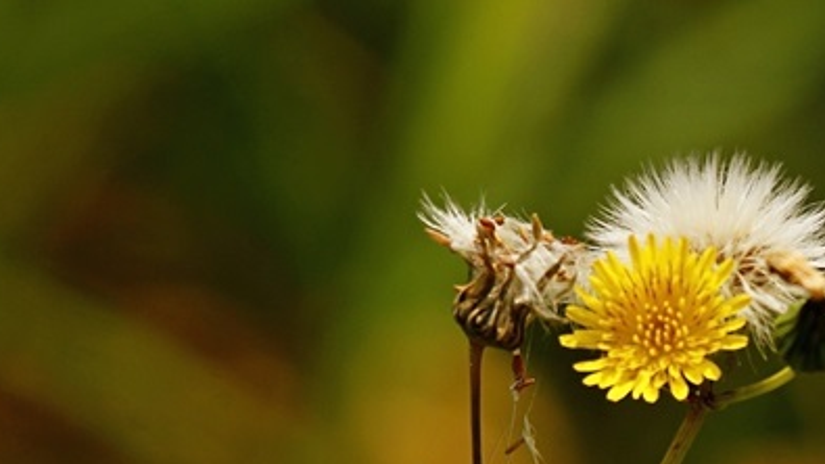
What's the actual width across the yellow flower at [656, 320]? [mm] Approx. 21mm.
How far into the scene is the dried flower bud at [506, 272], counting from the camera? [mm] Approx. 287mm.
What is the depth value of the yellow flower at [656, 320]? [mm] Approx. 282mm.
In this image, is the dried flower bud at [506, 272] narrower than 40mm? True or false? True.
